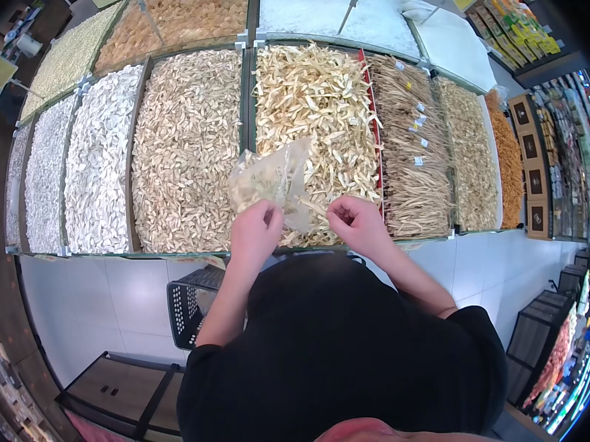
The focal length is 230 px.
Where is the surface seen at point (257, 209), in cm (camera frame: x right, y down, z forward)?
(-6.3, -2.0, 37.8)

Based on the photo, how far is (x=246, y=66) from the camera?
0.686 meters

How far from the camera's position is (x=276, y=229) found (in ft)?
1.265

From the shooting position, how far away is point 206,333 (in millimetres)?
378

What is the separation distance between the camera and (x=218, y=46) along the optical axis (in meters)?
0.633

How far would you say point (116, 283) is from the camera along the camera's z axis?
1.273 meters

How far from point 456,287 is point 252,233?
2294mm

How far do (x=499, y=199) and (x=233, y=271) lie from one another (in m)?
1.242

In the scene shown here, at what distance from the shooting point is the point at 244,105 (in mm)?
684

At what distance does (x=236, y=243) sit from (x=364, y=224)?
0.215 m

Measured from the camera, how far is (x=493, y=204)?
79.0 centimetres

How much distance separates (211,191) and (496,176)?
128.5 centimetres

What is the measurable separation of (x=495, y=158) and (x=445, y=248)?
110.1cm

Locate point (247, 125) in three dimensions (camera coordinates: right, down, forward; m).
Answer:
(-0.152, -0.317, 0.693)

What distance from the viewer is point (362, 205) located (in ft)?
1.173

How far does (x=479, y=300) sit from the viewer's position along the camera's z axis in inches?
71.71

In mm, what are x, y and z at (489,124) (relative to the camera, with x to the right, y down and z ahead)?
(985, -498, 746)
